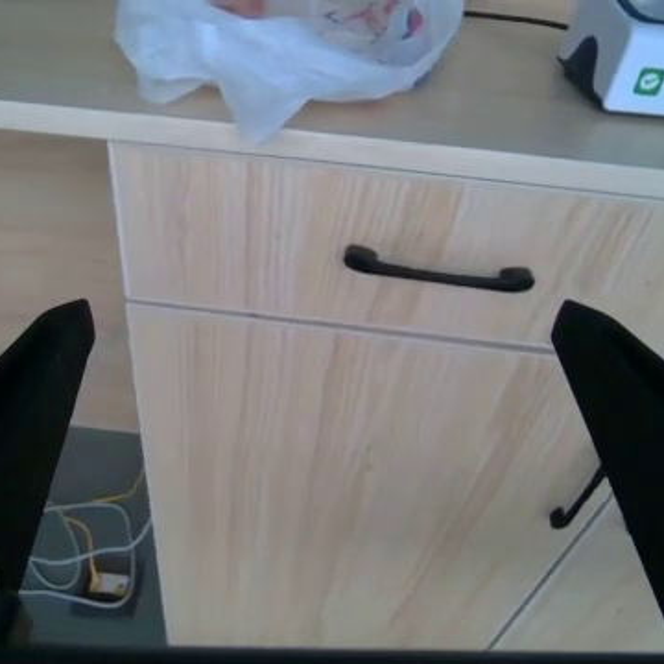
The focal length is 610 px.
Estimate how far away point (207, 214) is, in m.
0.430
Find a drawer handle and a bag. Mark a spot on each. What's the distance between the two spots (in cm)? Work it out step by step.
Drawer handle: pixel (515, 277), depth ~ 43.2 cm
Bag: pixel (314, 48), depth ~ 36.4 cm
Gap across the image ~ 19.4 cm
Depth gap = 43.2 - 36.4 = 6.8 cm
Total distance = sqrt(gap across the image**2 + depth gap**2) = sqrt(19.4**2 + 6.8**2) = 20.6 cm
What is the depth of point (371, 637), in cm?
85.4
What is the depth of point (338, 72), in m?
0.367
